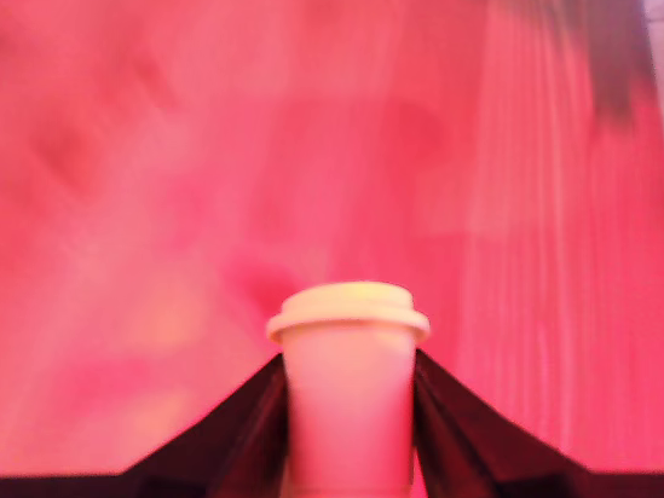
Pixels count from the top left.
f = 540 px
[request] Is the cream-white coffee capsule at [348, 394] more in the foreground than the red wooden table at [178, 195]? (yes/no)
[reply] yes
[request] So how far away from us is the point at [397, 478] in this picture? Round it. Tell me briefly.
[reply] Roughly 0.10 meters from the viewpoint.
[request] Please report how much more distance separates the camera from the point at [426, 143] than from the point at [258, 316]. Round it. Tell me briefly.
[reply] Looks like 0.05 meters.
